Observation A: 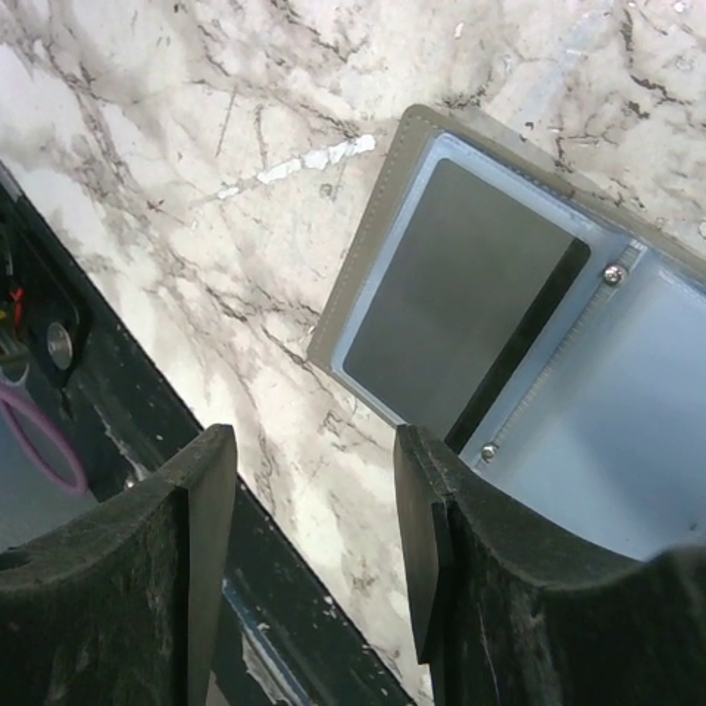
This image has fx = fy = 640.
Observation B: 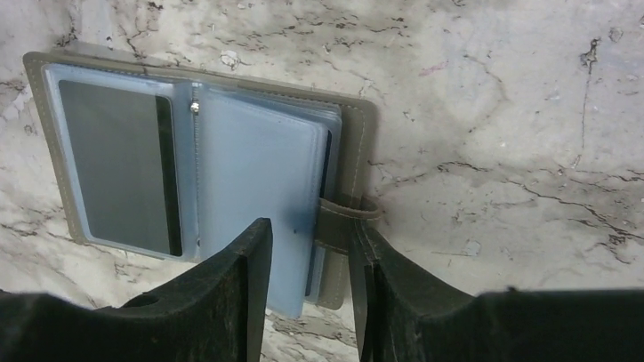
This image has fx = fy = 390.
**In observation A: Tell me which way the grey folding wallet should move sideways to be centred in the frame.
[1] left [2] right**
1

